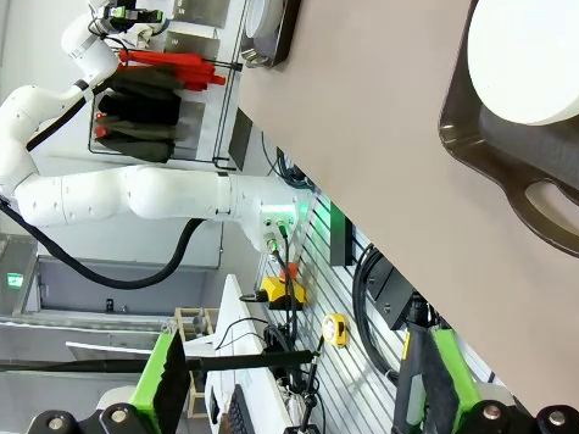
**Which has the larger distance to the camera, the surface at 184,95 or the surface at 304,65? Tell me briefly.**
The surface at 184,95.

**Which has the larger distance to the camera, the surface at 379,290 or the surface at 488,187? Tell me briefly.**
The surface at 379,290.

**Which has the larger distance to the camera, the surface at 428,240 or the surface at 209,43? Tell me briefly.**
The surface at 209,43.

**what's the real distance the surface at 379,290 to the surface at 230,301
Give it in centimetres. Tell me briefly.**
Best guess: 72.3 centimeters.

